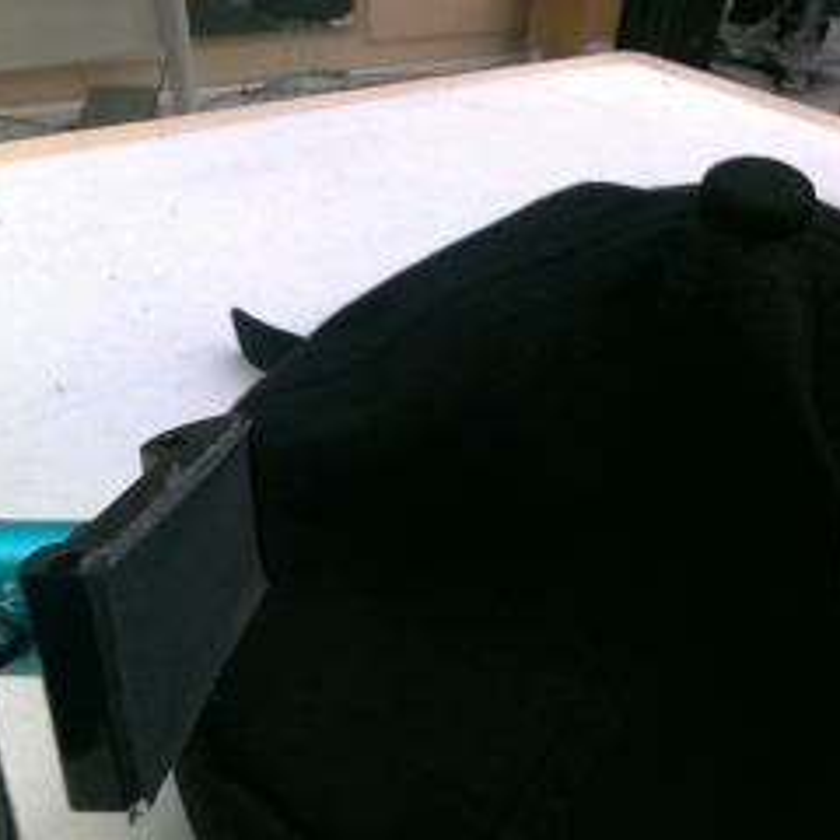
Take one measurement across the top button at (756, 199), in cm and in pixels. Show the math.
Real size ≈ 1.1 cm
Edges: (746, 232), (770, 159)
Size in pixels = √((770 - 746)² + (232 - 159)²) = 77 px
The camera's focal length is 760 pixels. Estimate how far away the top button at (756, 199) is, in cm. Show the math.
Distance = focal length · real size / size in pixels = 760 · 1.1 / 77 = 10.9 cm
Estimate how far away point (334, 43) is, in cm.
269.1
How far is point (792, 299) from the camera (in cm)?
11.3
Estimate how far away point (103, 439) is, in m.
0.221
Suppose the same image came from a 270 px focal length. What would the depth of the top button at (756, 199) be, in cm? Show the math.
Distance = focal length · real size / size in pixels = 270 · 1.1 / 77 = 3.9 cm
